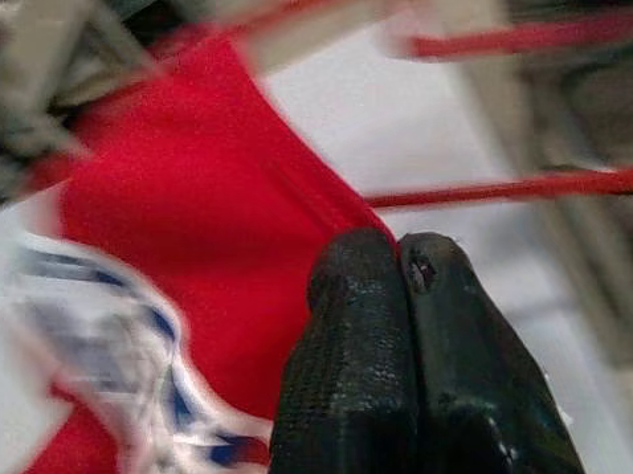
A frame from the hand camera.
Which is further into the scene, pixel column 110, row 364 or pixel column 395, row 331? Pixel column 110, row 364
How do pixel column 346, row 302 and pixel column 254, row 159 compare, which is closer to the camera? Pixel column 346, row 302
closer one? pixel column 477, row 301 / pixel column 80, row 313 Pixel column 477, row 301
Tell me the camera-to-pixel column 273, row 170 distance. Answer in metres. 0.111 m
